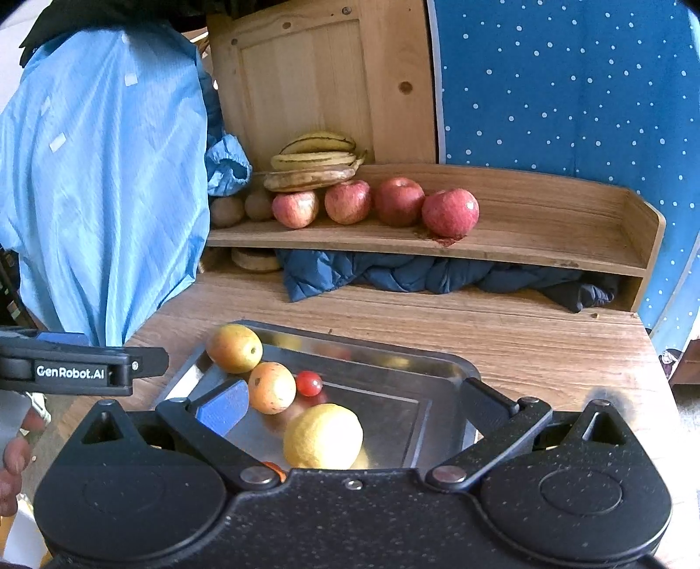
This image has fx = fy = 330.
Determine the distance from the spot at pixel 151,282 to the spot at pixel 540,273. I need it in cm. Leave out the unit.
51.8
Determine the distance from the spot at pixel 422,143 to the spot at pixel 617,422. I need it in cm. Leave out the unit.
41.5
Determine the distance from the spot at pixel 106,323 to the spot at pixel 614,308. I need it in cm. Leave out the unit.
67.1
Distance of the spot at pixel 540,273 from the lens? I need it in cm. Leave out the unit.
35.2
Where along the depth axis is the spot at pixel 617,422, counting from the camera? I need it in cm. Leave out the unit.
6.5
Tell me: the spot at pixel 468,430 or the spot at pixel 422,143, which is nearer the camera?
spot at pixel 468,430
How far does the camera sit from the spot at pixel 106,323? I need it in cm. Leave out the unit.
34.7
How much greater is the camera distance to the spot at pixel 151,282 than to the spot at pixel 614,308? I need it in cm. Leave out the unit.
7.7
